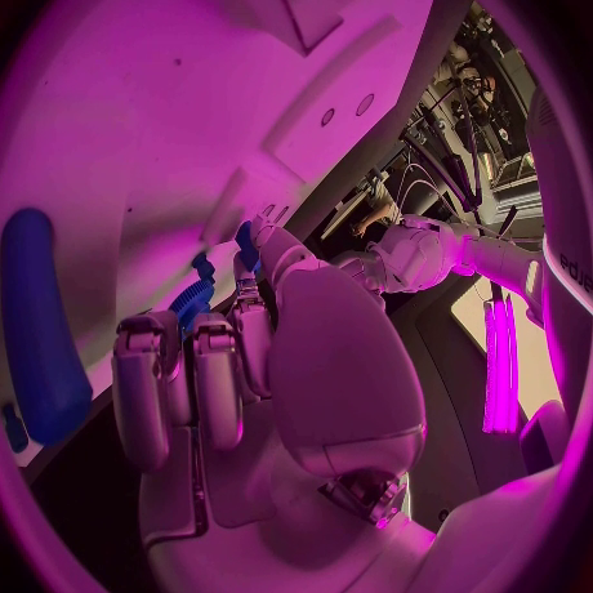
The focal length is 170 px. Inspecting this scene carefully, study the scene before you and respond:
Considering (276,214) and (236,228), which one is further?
(276,214)

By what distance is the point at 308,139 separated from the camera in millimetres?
103

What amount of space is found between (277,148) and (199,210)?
0.180 ft

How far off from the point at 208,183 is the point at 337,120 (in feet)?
0.337

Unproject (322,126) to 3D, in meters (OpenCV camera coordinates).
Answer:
(0.020, -0.096, 0.100)

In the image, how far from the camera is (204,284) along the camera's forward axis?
0.521 ft

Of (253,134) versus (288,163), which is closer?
(253,134)

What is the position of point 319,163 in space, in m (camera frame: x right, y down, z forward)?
(0.024, -0.106, 0.153)

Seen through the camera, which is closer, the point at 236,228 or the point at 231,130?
the point at 231,130

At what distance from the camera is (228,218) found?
0.345ft

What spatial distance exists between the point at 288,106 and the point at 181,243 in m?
0.091

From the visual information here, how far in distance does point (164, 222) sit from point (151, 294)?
0.183 feet

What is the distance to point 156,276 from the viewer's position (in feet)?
0.293

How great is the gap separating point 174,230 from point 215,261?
0.269ft

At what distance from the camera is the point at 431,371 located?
61.02 inches

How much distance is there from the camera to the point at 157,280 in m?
0.093

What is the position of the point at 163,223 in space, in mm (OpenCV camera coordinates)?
(-65, -29, 66)

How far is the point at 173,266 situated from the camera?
0.100 meters

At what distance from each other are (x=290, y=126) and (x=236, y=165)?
36 millimetres

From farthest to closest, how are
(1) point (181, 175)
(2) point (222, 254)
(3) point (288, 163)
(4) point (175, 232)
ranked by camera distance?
(2) point (222, 254), (3) point (288, 163), (4) point (175, 232), (1) point (181, 175)

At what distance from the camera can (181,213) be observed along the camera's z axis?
74 millimetres

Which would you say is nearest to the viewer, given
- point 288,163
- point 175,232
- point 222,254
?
point 175,232

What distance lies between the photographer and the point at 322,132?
4.19 inches
